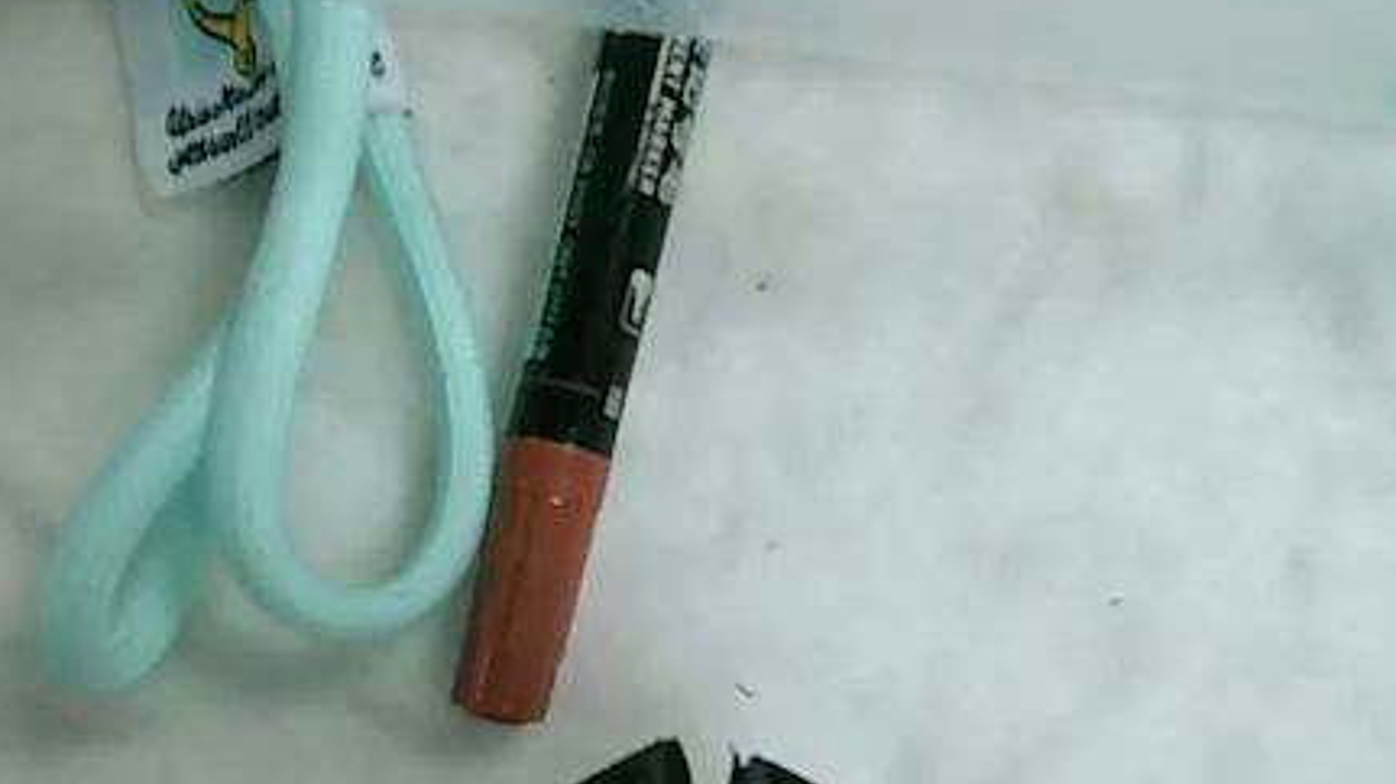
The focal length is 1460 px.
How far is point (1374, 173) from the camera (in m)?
0.176
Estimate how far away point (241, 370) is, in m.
0.138
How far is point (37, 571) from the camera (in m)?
0.148
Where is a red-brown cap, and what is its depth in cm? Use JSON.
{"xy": [529, 591], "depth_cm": 15.0}
